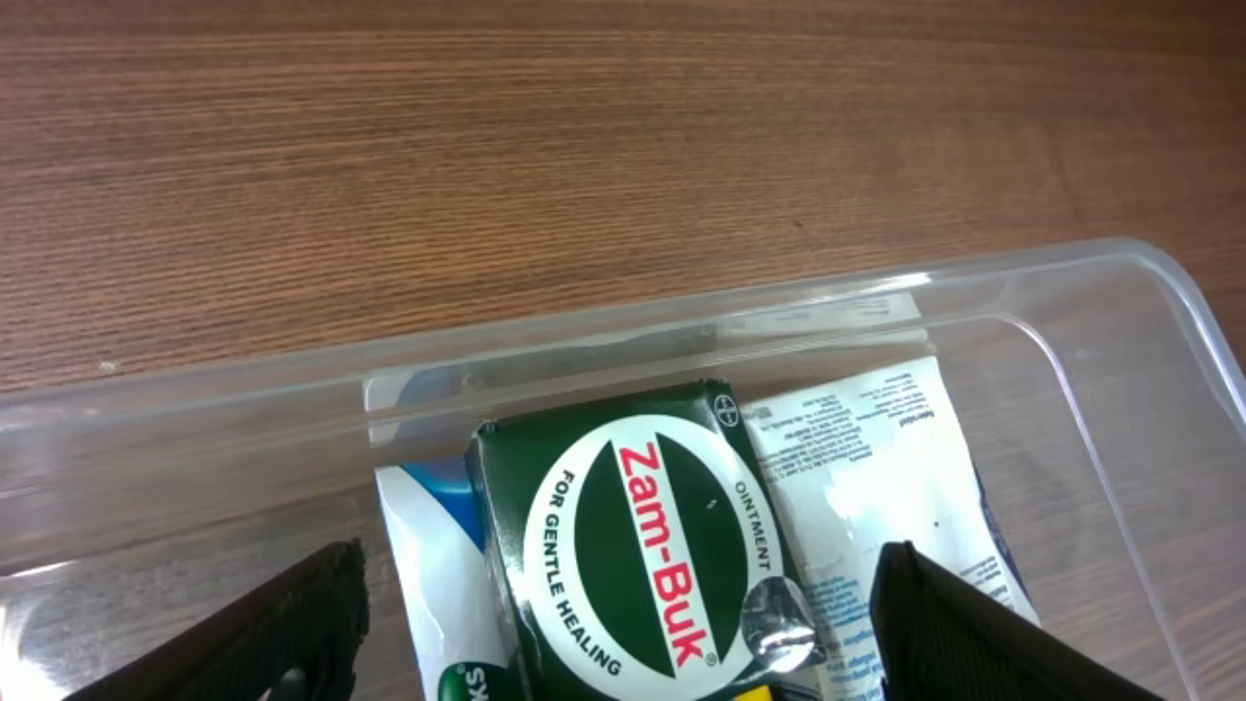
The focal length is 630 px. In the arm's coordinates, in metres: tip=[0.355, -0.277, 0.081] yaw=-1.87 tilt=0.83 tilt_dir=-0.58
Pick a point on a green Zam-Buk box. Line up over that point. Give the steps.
Green Zam-Buk box: pixel (647, 573)
Where the gripper would land: (574, 573)
Gap right in the image: about 0.015 m
Gap up in the image: about 0.000 m
Image right, in the arm's axes = (cos(yaw), sin(yaw)) = (cos(-1.87), sin(-1.87)) = (-0.295, -0.956)
Image up, in the arm's axes = (-sin(yaw), cos(yaw)) = (0.956, -0.295)
Move = gap right * image right + gap up * image up = 0.015 * (-0.295, -0.956) + 0.000 * (0.956, -0.295) = (-0.004, -0.014) m
Target = tip + move = (0.355, -0.277) + (-0.004, -0.014) = (0.351, -0.291) m
Length of the move = sqrt((-0.004)^2 + (-0.014)^2) = 0.015 m
Lined up before the move (within 0.02 m)? 0.015 < 0.02, so yes
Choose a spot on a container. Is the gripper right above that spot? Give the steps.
Container: pixel (187, 476)
Where the gripper would land: (574, 573)
Gap right in the image: about -0.090 m
Gap up in the image: about 0.023 m
Image right, in the arm's axes = (cos(yaw), sin(yaw)) = (cos(-1.87), sin(-1.87)) = (-0.295, -0.956)
Image up, in the arm's axes = (-sin(yaw), cos(yaw)) = (0.956, -0.295)
Move = gap right * image right + gap up * image up = -0.090 * (-0.295, -0.956) + 0.023 * (0.956, -0.295) = (0.049, 0.079) m
Target = tip + move = (0.355, -0.277) + (0.049, 0.079) = (0.404, -0.198) m
Length of the move = sqrt(0.049^2 + 0.079^2) = 0.093 m
Lined up (within 0.02 m)? 0.093 >= 0.02, so no
